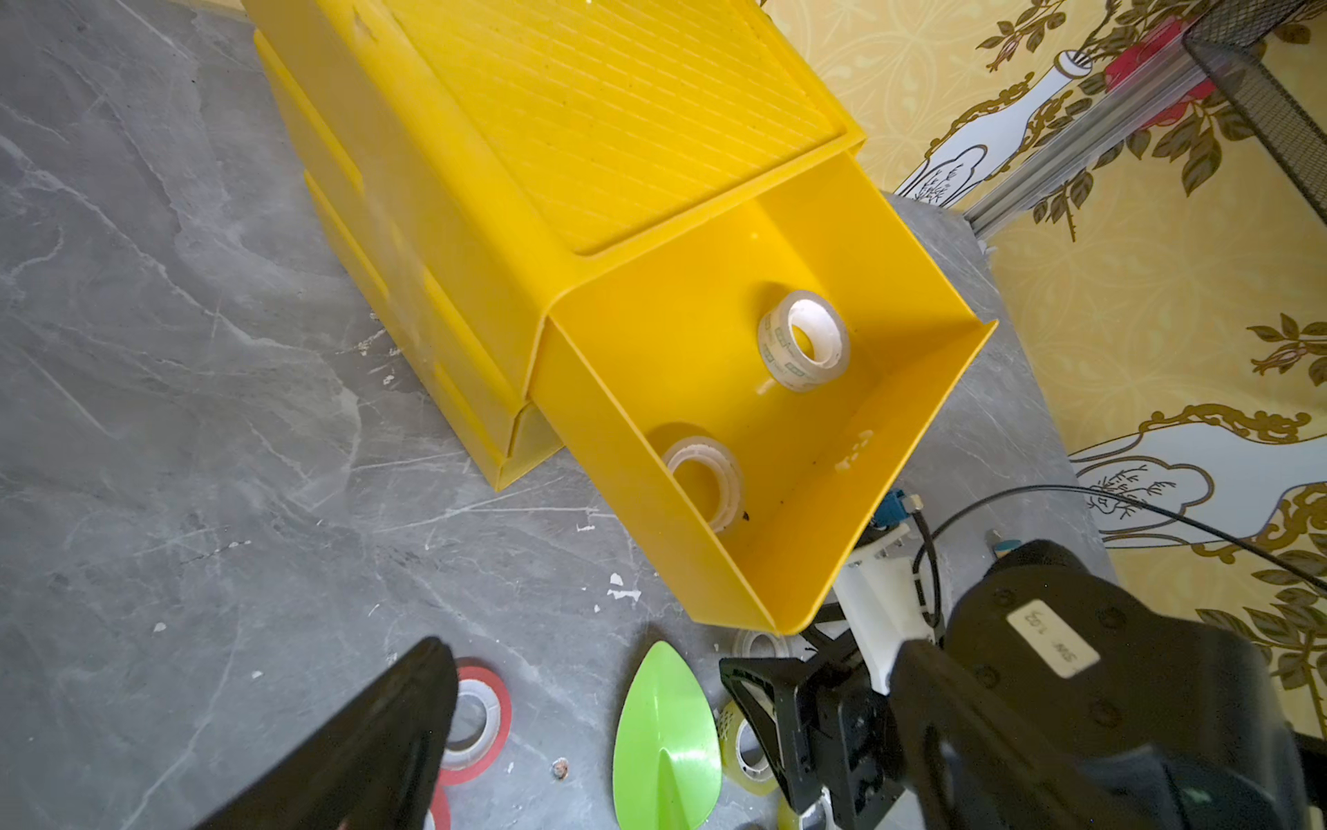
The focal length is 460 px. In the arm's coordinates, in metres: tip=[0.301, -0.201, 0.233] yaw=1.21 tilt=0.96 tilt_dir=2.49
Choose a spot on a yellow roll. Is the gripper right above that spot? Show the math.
Yellow roll: pixel (753, 776)
Going straight down, the gripper lands at: (527, 644)
Gap right in the image ~ 0.148 m
Gap up in the image ~ -0.074 m
Image right, in the arm's axes = (cos(yaw), sin(yaw)) = (cos(1.21), sin(1.21)) = (0.353, 0.936)
Image up, in the arm's axes = (-sin(yaw), cos(yaw)) = (-0.936, 0.353)
Move = gap right * image right + gap up * image up = 0.148 * (0.353, 0.936) + (-0.074) * (-0.936, 0.353) = (0.122, 0.112) m
Target = tip + move = (0.301, -0.201) + (0.122, 0.112) = (0.423, -0.089) m
Distance to move = sqrt(0.122**2 + 0.112**2) = 0.166 m
Lined up (within 0.02 m)? 0.166 >= 0.02, so no
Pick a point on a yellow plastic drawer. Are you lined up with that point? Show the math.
Yellow plastic drawer: pixel (652, 373)
Going straight down, the gripper lands at: (527, 644)
Gap right in the image ~ 0.025 m
Gap up in the image ~ 0.107 m
Image right, in the arm's axes = (cos(yaw), sin(yaw)) = (cos(1.21), sin(1.21)) = (0.353, 0.936)
Image up, in the arm's axes = (-sin(yaw), cos(yaw)) = (-0.936, 0.353)
Move = gap right * image right + gap up * image up = 0.025 * (0.353, 0.936) + 0.107 * (-0.936, 0.353) = (-0.091, 0.061) m
Target = tip + move = (0.301, -0.201) + (-0.091, 0.061) = (0.210, -0.140) m
Distance to move = sqrt((-0.091)**2 + 0.061**2) = 0.110 m
Lined up (within 0.02 m)? 0.110 >= 0.02, so no
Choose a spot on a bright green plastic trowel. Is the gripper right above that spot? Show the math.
Bright green plastic trowel: pixel (665, 750)
Going straight down, the gripper lands at: (527, 644)
Gap right in the image ~ 0.091 m
Gap up in the image ~ -0.058 m
Image right, in the arm's axes = (cos(yaw), sin(yaw)) = (cos(1.21), sin(1.21)) = (0.353, 0.936)
Image up, in the arm's axes = (-sin(yaw), cos(yaw)) = (-0.936, 0.353)
Move = gap right * image right + gap up * image up = 0.091 * (0.353, 0.936) + (-0.058) * (-0.936, 0.353) = (0.086, 0.065) m
Target = tip + move = (0.301, -0.201) + (0.086, 0.065) = (0.387, -0.136) m
Distance to move = sqrt(0.086**2 + 0.065**2) = 0.108 m
Lined up (within 0.02 m)? 0.108 >= 0.02, so no
